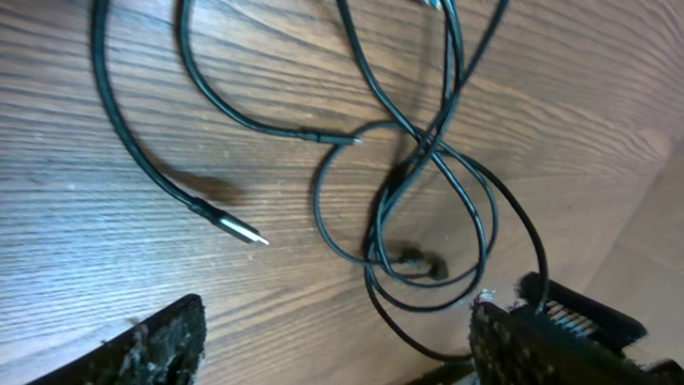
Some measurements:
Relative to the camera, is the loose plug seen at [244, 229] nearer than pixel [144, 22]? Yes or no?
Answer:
no
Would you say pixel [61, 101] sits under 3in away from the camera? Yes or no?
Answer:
no
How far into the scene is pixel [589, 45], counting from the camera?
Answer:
0.316m
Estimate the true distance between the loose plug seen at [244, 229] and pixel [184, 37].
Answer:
0.100m
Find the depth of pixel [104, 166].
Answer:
0.146m
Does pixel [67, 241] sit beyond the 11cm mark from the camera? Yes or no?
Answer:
yes
